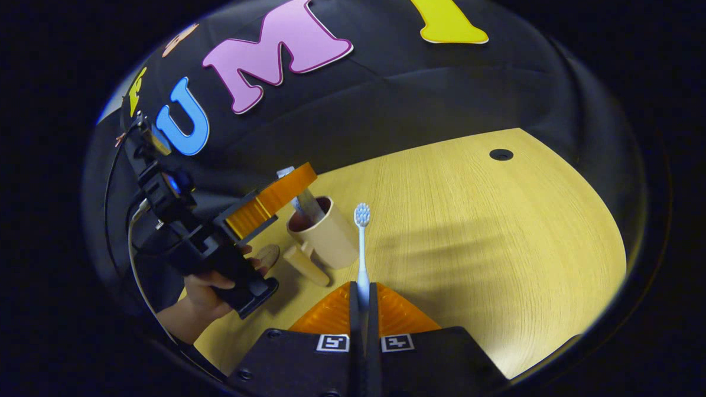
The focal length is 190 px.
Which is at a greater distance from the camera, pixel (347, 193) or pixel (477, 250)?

pixel (347, 193)

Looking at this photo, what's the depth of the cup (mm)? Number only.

237

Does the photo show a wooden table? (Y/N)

Y

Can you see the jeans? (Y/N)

N

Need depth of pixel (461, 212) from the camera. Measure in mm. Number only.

242

